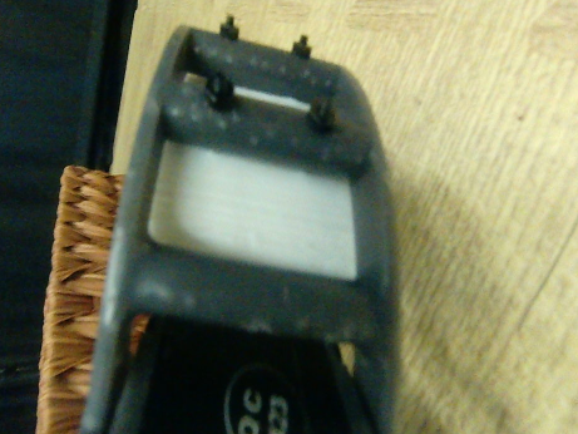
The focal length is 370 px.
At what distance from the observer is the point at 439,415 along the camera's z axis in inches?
3.83

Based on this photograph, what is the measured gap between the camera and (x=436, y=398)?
9.7cm

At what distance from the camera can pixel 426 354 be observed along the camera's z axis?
0.326 feet

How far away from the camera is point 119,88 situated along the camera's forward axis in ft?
1.555
